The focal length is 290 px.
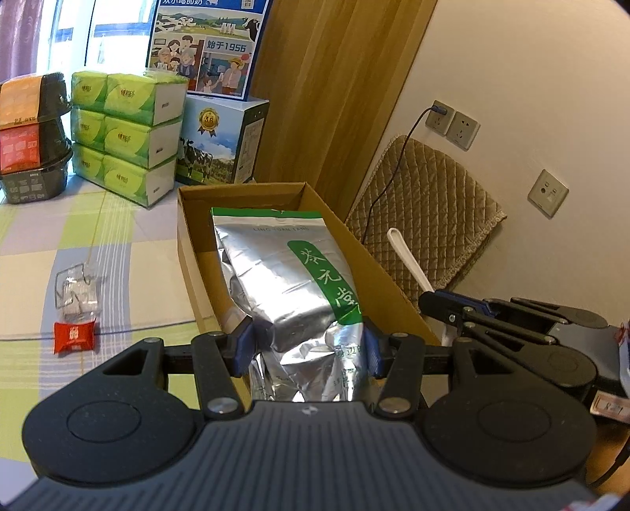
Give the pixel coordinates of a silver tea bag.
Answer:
(276, 271)

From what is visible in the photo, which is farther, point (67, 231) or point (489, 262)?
point (489, 262)

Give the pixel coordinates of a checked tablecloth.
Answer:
[24, 252]

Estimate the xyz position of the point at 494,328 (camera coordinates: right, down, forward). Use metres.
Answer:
(0.108, 0.046, 0.143)

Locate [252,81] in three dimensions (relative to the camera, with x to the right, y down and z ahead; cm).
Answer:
(-13.6, -40.1, 60.6)

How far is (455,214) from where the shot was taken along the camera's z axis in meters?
0.684

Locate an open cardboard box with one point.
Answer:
(185, 240)

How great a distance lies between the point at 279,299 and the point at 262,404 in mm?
75

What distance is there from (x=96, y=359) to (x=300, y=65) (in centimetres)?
73.5

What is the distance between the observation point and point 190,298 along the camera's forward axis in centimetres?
37.4

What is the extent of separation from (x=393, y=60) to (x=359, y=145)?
308 millimetres

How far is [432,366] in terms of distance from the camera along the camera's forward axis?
0.296ft

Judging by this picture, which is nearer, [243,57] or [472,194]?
[243,57]

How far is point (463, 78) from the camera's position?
2.102 ft

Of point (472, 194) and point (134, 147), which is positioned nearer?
point (134, 147)

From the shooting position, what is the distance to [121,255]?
411 mm

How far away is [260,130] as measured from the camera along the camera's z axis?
23.71 inches

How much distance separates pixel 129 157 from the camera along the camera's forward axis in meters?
0.448

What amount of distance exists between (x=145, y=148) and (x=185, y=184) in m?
0.174

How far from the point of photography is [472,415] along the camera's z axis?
5.1 centimetres

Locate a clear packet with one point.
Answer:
(77,291)

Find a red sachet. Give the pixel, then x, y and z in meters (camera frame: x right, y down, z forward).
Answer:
(75, 336), at (-0.294, 0.108, 0.269)
